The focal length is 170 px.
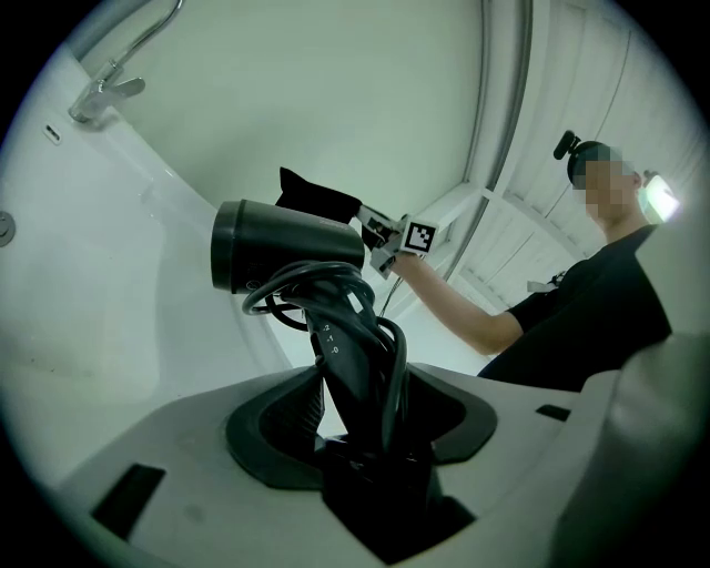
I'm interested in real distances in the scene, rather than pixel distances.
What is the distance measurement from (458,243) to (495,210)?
756mm

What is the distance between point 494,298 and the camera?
7.732 feet

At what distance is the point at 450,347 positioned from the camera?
2.851 m

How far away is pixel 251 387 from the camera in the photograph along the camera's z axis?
0.214 feet

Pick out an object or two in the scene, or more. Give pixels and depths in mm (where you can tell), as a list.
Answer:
- hair dryer (286,246): 104 mm
- cord (277,290)

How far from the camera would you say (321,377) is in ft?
0.313

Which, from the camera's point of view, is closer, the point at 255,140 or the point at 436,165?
the point at 255,140

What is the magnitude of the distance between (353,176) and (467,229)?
1.872 m

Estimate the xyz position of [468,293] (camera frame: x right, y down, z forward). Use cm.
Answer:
(208.2, 18.5, 275.4)

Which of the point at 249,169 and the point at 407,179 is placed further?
the point at 407,179

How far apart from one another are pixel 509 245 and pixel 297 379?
2.513m

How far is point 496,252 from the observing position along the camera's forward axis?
6.077 feet

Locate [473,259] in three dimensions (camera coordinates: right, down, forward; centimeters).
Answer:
(184.3, -38.5, 231.0)

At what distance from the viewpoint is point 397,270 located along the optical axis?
1.165 feet

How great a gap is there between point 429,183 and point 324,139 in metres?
0.928

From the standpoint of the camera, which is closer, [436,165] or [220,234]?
[220,234]

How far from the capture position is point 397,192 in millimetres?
970

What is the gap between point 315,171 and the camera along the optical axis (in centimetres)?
58.1
